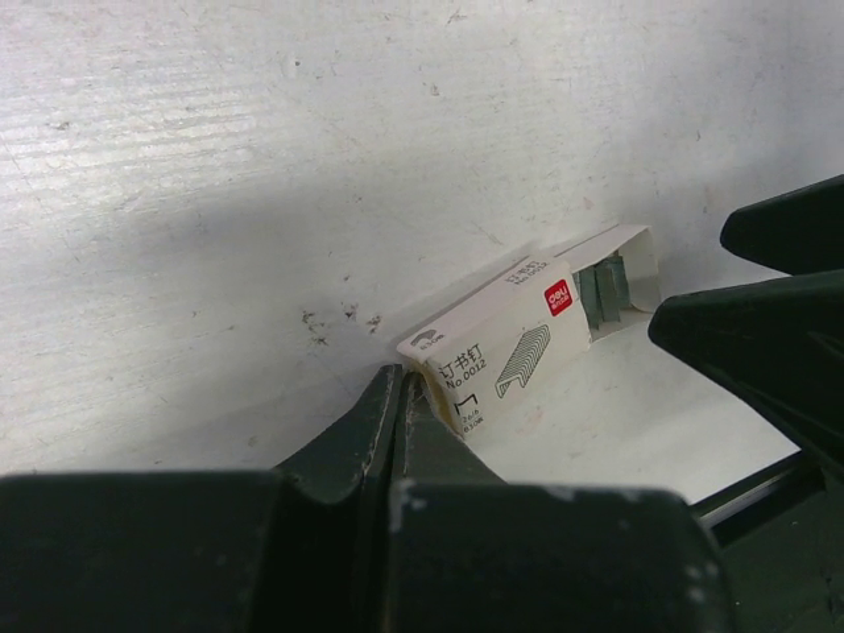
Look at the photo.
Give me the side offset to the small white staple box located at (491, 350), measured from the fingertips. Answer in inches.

Estimate: 1.0 in right.

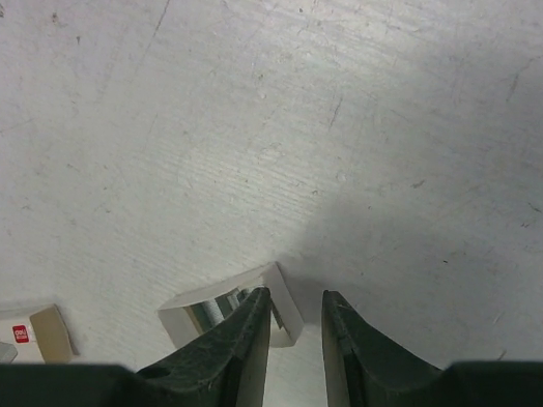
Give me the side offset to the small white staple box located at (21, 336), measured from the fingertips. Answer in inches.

Estimate: 5.1 in left.

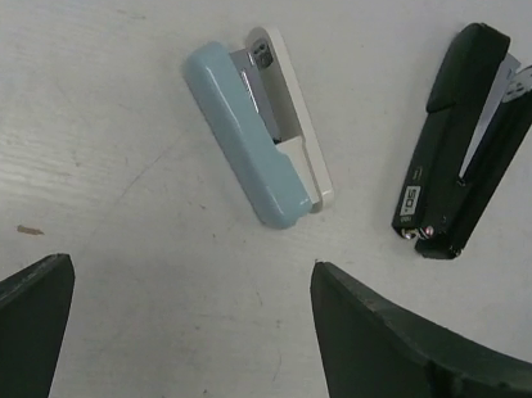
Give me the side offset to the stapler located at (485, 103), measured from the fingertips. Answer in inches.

Estimate: 6.9 in right.

